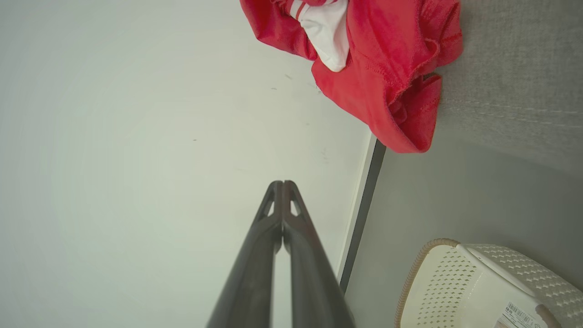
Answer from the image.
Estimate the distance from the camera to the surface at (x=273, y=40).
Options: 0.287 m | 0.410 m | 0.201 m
0.287 m
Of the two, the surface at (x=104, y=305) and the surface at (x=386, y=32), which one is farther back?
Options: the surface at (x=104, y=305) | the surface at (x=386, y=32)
the surface at (x=104, y=305)
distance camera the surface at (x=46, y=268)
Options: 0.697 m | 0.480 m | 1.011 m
0.697 m
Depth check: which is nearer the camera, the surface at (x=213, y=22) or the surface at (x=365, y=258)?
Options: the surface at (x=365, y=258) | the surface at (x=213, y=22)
the surface at (x=213, y=22)
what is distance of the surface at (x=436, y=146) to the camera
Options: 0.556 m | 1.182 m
0.556 m
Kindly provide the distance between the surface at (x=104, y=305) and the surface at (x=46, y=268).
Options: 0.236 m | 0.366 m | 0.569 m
0.236 m
